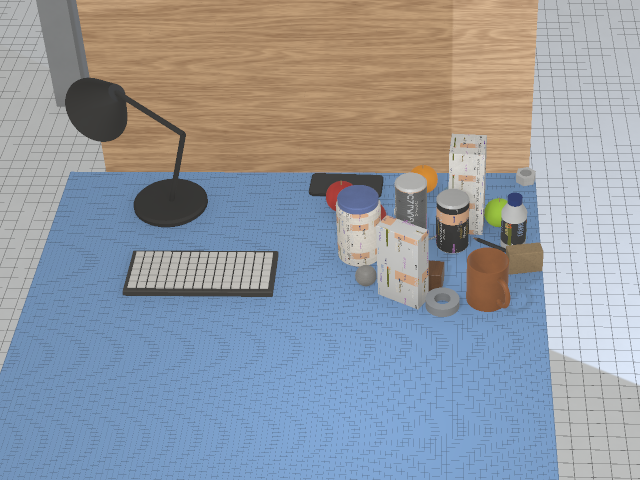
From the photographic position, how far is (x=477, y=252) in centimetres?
275.1

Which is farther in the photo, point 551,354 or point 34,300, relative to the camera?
point 551,354

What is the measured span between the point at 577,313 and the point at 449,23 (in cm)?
93.5

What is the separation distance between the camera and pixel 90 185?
10.283ft

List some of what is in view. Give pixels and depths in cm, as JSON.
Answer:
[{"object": "can", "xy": [452, 221], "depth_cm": 283.4}]

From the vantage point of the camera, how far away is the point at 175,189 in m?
3.020

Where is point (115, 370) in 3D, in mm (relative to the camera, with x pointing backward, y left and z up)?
(-2672, 385, -246)

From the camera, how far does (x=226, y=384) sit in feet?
8.623

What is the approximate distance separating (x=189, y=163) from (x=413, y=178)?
823 millimetres

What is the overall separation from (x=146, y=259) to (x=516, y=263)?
74.9 centimetres

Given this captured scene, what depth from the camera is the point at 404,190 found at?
2.867 m

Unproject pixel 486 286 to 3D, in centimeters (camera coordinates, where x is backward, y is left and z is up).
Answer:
(-270.9, -31.8, -8.9)

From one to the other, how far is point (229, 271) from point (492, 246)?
53.8 centimetres

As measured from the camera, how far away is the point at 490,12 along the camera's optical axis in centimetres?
320.4

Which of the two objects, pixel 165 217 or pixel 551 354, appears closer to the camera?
pixel 165 217

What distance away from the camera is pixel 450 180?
2857 millimetres

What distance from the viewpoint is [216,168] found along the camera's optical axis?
3535 millimetres

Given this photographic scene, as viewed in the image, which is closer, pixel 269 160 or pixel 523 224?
pixel 523 224
